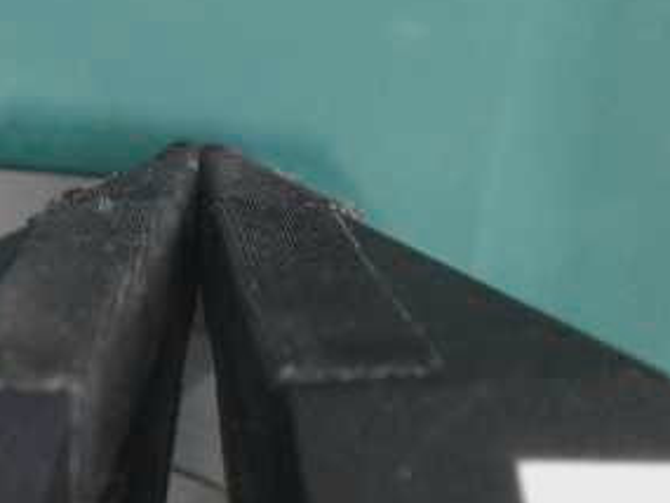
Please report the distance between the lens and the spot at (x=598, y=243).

Depth: 0.418 m.

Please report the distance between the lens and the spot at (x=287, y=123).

Depth: 0.396 m.

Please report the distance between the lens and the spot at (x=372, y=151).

Depth: 0.402 m.

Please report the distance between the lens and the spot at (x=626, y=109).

Depth: 0.406 m.

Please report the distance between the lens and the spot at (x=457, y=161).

Depth: 0.405 m.

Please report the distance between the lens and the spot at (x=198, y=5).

Depth: 0.382 m.

